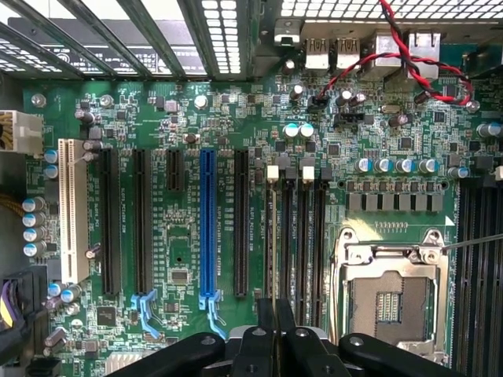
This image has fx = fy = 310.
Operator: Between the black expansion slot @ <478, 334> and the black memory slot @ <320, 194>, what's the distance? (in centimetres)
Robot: 14.1
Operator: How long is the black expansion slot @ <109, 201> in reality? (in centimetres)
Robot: 9.1
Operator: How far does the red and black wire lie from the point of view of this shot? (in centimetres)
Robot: 9.0
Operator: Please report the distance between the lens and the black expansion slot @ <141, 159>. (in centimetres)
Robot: 18.8
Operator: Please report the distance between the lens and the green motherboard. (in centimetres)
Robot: 19.7
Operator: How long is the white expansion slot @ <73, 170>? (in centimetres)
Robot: 8.6
